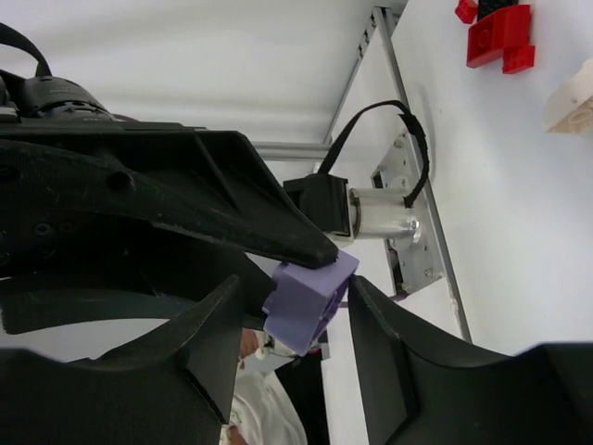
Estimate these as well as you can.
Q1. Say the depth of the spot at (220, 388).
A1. 99 millimeters

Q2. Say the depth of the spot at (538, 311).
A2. 286 millimeters

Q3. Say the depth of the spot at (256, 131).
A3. 836 millimeters

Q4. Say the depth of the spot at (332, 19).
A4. 596 millimeters

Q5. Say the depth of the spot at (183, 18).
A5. 567 millimeters

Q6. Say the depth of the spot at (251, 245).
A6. 134 millimeters

